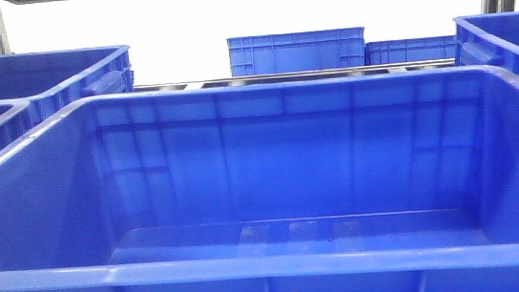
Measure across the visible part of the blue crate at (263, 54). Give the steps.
True span ≈ 39.5 cm
Edges: (230, 57), (363, 46)
Span in the image = sqrt((363 - 230)^2 + (57 - 46)^2) = 133 px
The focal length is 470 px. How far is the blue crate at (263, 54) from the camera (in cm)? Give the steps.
Distance = focal length * true span / span in the image = 470 * 39.5 / 133 = 139.6 cm
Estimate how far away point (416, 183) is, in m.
0.51
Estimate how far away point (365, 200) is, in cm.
52.3
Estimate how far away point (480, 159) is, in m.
0.48
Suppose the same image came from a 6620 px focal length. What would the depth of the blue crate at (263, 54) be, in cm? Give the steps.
Distance = focal length * true span / span in the image = 6620 * 39.5 / 133 = 1966.1 cm
